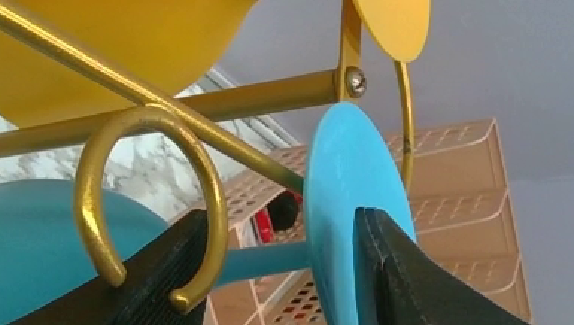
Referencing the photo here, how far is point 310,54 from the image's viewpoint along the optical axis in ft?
2.264

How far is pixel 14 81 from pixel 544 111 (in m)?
0.637

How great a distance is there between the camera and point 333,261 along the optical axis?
6.02 inches

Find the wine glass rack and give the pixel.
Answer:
(46, 133)

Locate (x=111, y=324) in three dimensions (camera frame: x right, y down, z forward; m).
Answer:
(-0.022, 0.021, 0.084)

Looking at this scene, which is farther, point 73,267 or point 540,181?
point 540,181

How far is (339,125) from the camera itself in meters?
0.169

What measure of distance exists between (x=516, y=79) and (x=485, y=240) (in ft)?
0.607

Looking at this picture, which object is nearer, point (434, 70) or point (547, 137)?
point (434, 70)

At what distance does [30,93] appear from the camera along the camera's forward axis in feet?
0.834

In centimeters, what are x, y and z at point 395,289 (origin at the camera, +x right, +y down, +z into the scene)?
(1.6, 1.9, 9.4)

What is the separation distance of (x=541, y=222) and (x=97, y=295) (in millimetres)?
918

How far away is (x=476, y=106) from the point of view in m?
0.748

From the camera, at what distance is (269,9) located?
2.056 feet

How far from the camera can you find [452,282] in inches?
3.81

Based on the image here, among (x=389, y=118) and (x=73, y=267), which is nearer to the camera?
(x=73, y=267)

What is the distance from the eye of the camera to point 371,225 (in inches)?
4.98
